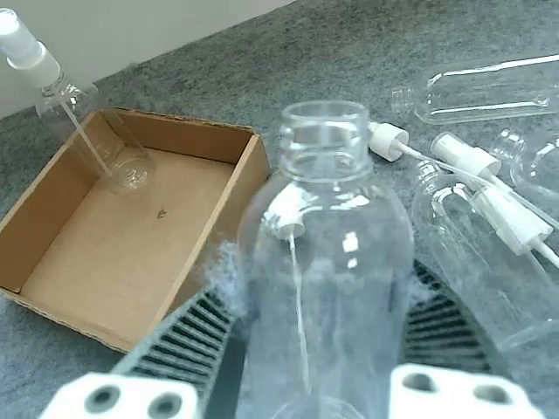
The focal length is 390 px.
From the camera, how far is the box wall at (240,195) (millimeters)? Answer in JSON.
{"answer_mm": 259}
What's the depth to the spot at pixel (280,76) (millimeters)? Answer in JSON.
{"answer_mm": 355}
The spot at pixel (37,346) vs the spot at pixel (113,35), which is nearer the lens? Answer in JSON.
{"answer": "spot at pixel (37,346)"}
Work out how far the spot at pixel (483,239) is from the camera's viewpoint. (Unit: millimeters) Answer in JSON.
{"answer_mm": 237}
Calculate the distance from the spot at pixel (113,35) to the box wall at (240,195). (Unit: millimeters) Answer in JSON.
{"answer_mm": 247}
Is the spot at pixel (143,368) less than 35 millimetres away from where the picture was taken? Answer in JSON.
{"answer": false}
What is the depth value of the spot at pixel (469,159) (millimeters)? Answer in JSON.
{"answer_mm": 246}
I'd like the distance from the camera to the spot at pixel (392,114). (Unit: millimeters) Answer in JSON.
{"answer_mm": 304}
